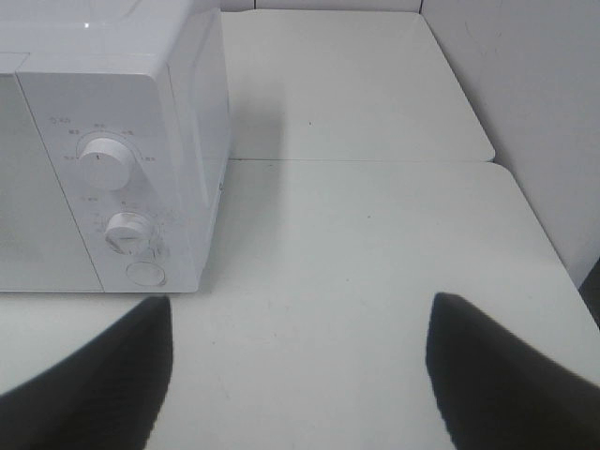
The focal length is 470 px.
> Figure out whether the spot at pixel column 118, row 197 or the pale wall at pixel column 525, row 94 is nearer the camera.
the spot at pixel column 118, row 197
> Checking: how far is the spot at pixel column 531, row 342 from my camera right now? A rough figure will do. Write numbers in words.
forty-five centimetres
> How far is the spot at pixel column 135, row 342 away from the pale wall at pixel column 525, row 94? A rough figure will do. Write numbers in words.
sixty-four centimetres
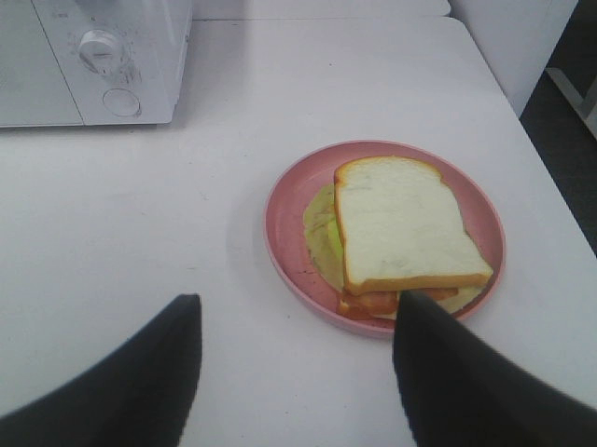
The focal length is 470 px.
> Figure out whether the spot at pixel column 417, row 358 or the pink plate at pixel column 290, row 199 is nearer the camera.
the spot at pixel column 417, row 358
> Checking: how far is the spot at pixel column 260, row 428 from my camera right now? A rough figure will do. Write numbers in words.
thirty-three centimetres
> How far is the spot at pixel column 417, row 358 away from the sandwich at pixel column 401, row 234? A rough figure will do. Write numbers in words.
twenty-seven centimetres
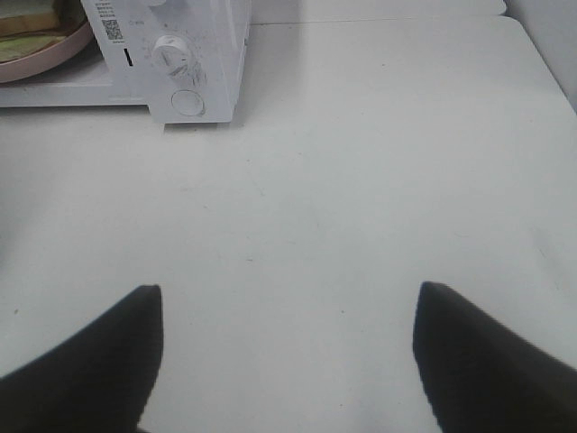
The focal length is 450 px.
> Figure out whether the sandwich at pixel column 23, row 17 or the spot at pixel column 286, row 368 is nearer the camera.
the spot at pixel column 286, row 368
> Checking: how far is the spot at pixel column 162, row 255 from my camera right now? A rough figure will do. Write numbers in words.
forty-two centimetres
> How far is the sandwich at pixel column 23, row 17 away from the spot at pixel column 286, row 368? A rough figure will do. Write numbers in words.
forty-eight centimetres
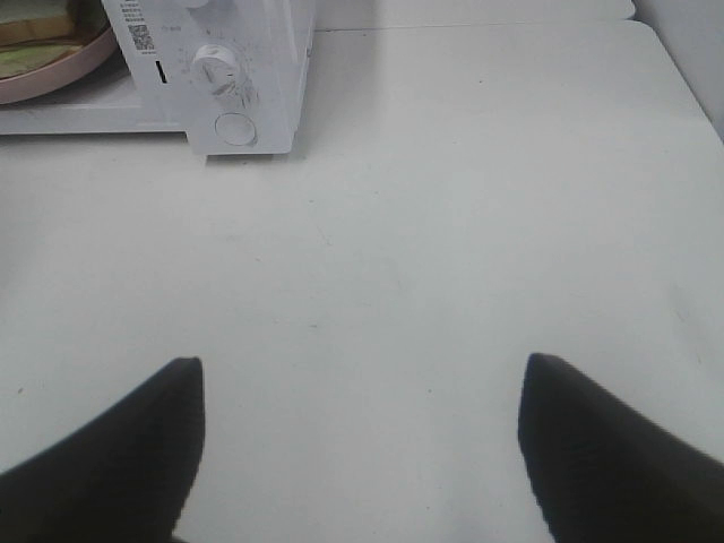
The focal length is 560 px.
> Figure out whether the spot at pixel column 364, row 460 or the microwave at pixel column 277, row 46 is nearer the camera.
the spot at pixel column 364, row 460
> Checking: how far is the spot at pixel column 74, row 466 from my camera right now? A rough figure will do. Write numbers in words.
eight centimetres
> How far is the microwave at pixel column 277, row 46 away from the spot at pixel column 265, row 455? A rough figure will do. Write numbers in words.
thirty-one centimetres
